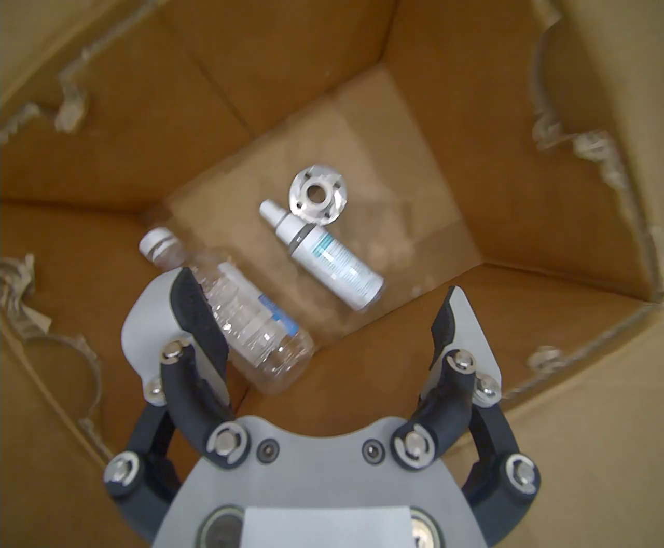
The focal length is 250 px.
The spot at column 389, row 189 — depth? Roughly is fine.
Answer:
243 millimetres
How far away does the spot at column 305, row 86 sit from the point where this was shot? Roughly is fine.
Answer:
208 millimetres
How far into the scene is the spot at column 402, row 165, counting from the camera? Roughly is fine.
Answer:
239 millimetres
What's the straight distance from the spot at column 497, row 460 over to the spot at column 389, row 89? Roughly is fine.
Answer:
281 millimetres
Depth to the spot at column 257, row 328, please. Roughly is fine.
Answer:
210 millimetres
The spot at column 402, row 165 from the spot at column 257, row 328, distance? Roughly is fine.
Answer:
204 millimetres
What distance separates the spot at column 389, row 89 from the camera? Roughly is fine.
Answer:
228 millimetres
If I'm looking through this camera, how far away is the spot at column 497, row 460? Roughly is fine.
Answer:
64 millimetres
